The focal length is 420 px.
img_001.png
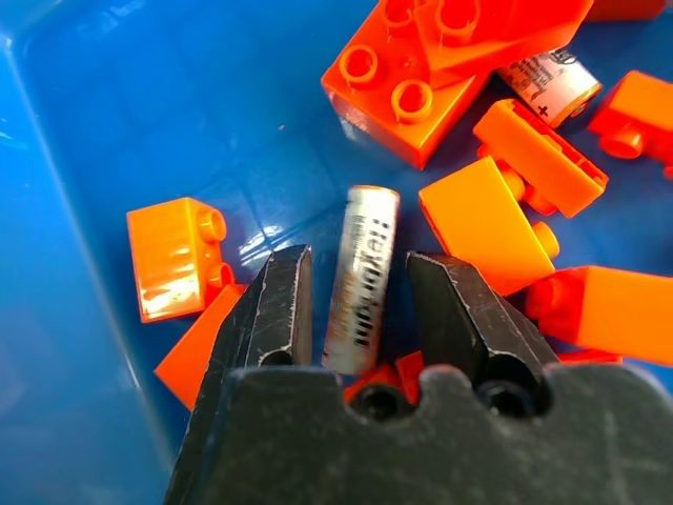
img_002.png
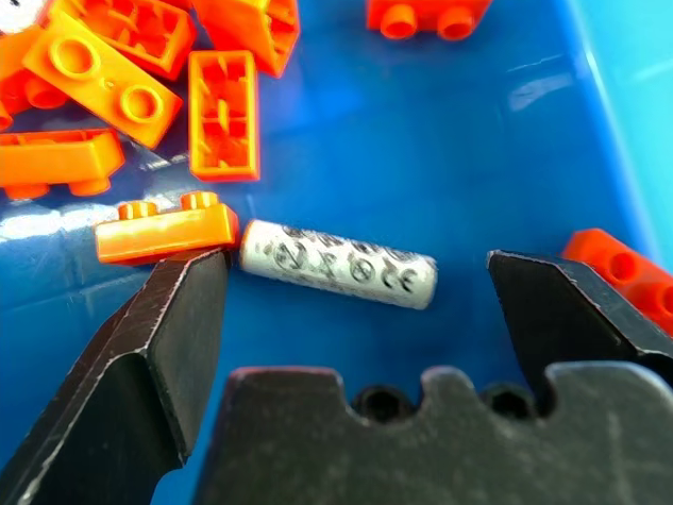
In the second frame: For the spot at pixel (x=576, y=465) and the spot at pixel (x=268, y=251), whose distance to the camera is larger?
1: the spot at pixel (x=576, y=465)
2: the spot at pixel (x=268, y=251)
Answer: 2
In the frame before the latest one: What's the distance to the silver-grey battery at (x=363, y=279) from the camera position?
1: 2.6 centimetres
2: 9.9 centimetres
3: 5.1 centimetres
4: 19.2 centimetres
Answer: 2
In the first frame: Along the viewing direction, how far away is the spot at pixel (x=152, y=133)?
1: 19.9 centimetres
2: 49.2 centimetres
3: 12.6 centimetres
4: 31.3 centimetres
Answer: 3
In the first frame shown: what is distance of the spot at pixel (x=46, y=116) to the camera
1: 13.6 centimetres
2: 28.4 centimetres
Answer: 1
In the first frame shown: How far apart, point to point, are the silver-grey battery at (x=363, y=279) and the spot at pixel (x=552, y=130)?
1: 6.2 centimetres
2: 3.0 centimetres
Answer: 1
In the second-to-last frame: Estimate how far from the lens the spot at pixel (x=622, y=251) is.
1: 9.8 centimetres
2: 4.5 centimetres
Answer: 1
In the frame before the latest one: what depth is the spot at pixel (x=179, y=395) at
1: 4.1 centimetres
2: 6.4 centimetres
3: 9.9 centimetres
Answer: 3
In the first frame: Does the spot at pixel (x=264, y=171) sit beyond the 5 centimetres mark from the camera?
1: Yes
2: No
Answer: 1
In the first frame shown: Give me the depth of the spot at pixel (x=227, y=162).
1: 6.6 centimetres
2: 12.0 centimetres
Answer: 2
